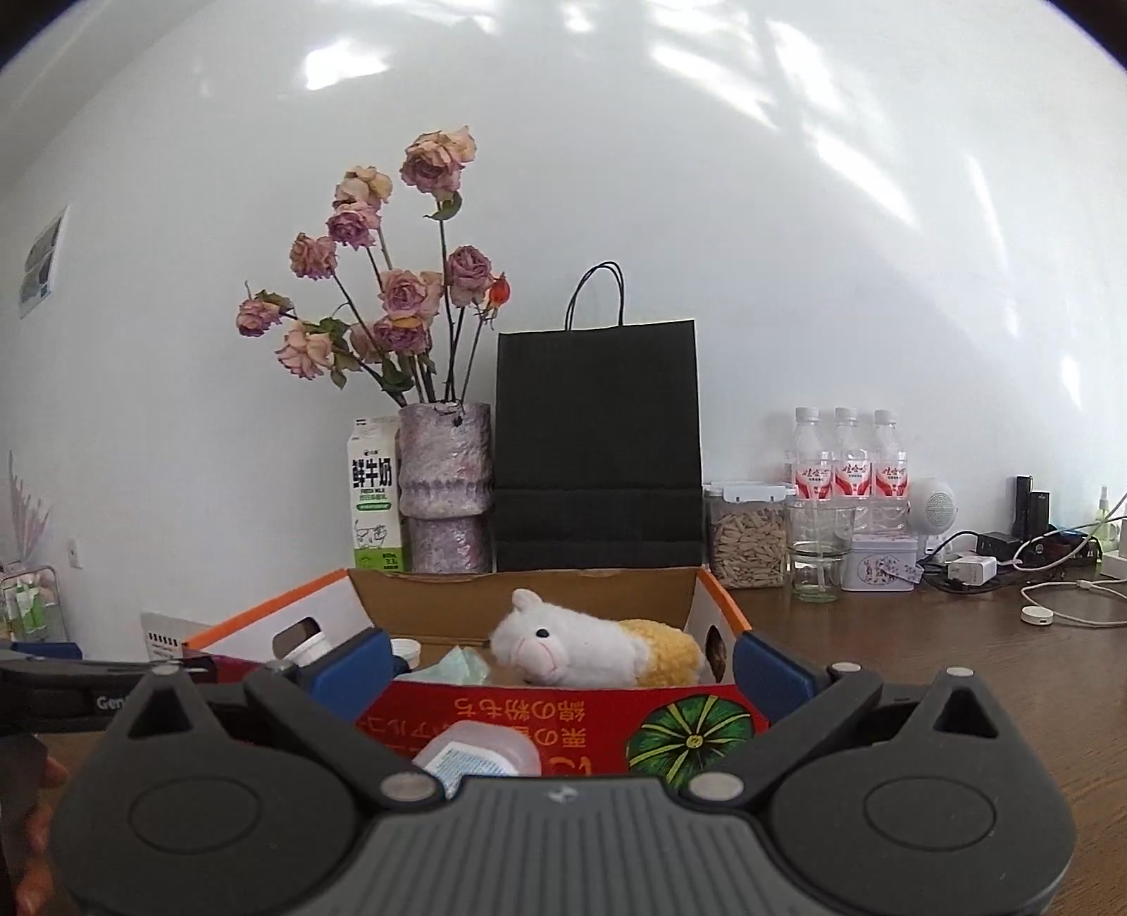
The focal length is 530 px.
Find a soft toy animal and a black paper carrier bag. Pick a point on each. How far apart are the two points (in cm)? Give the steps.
Soft toy animal: at (557, 647), depth ≈ 26.5 cm
Black paper carrier bag: at (596, 449), depth ≈ 63.3 cm
Offset across the image ≈ 14.9 cm
Depth offset = 63.3 − 26.5 = 36.8 cm
Straight-line distance = √(offset across the image² + depth offset²) = √(14.9² + 36.8²) = 39.7 cm
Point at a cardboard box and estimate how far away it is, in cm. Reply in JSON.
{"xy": [667, 733], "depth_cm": 21.9}
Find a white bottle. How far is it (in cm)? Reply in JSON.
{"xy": [811, 462], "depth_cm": 64.7}
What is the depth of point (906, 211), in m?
0.612
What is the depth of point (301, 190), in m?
0.776
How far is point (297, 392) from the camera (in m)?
0.817
